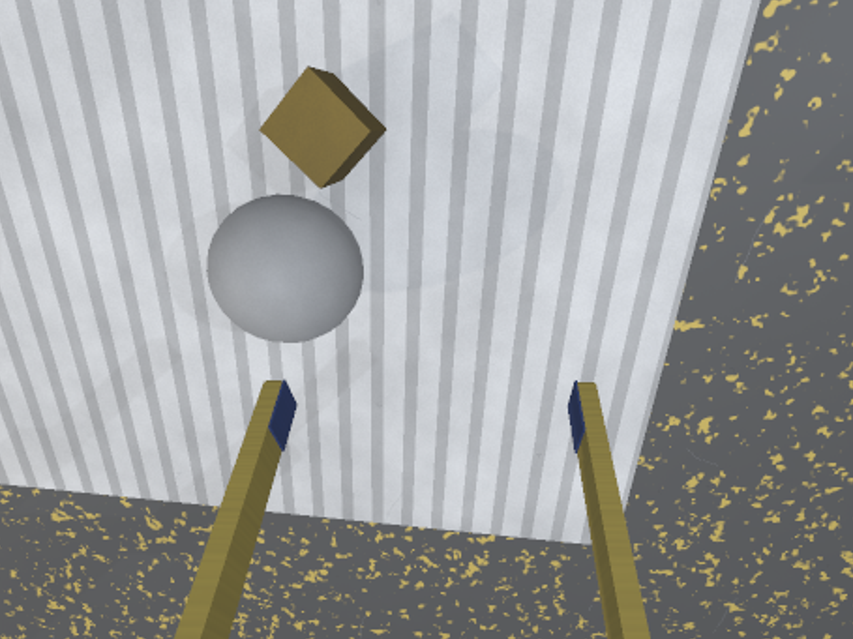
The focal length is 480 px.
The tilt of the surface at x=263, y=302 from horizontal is 8°.
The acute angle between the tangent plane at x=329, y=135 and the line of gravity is 90°.
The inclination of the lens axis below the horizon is 66°.
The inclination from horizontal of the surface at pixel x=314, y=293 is 39°.
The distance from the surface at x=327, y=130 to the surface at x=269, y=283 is 6 centimeters.
